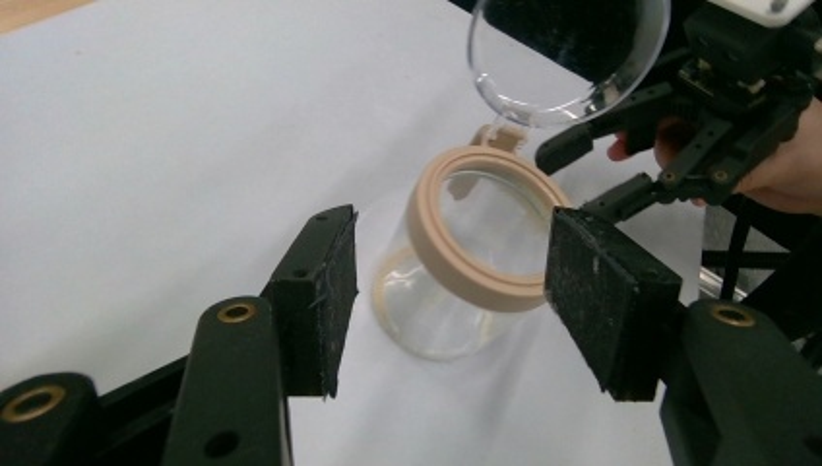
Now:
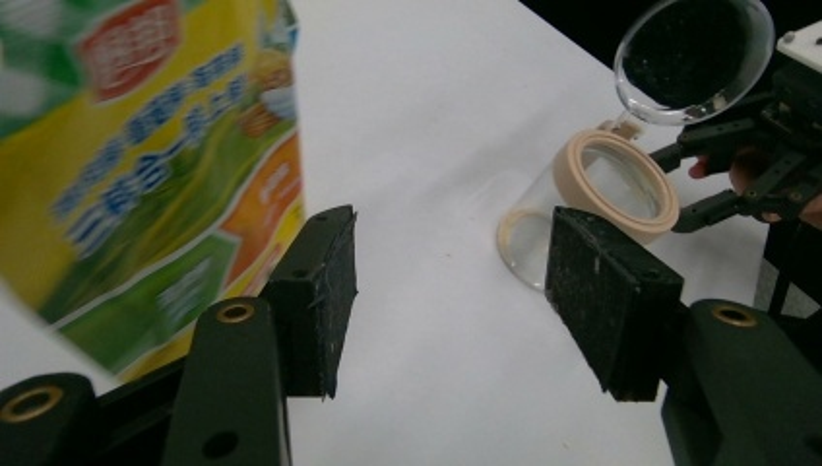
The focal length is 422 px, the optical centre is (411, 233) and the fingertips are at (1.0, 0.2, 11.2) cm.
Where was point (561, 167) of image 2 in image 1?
[412, 208]
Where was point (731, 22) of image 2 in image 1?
out of view
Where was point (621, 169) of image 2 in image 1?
[508, 188]
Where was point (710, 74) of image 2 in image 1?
[598, 52]
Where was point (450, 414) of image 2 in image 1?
out of view
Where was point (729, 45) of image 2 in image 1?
[616, 9]
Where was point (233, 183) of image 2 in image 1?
out of view
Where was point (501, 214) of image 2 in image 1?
[375, 262]
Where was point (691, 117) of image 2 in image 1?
[576, 116]
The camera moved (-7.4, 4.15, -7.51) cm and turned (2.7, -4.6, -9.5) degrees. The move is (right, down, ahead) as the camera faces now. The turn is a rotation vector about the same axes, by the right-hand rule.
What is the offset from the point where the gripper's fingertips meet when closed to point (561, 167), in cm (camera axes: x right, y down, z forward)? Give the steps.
In image 1: (412, 208)
Lens distortion: small
With the camera's turn undone = (412, 208) rotated by (-2.7, 4.6, 9.5) degrees = (448, 231)
Parallax in x = 448 - 561 = -113 px
Pixels from centre = 448 - 411 = 37 px
Depth = (focal length * move right - pixels from centre * move ahead) / parallax = (422 * (-7.4) - 37 * (-7.51)) / (-113) = (-3122.8 - (-277.87)) / (-113) = -2844.93 / (-113) = 25.2 cm
Right of the camera = (x - centre x) * depth / focal length = (561 - 411) * 25.2 / 422 = 9.0 cm
Down from the camera = (y - centre y) * depth / focal length = (167 - 233) * 25.2 / 422 = -3.9 cm
From the fingertips = (right, down, depth) - fingertips = (9.0, -3.9, 25.2) - (1.0, 0.2, 11.2) = (8.0, -4.1, 14.0) cm
Between the fingers? no
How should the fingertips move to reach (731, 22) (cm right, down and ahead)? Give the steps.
In image 1: out of view, so can't triangulate
Estimated depth: about 23.5 cm
Right of the camera: about 18.0 cm
Down from the camera: about -11.9 cm
From the fingertips = (right, down, depth) - fingertips = (18.0, -11.9, 23.5) - (1.0, 0.2, 11.2) = (17.0, -12.1, 12.3) cm
Between the fingers? no
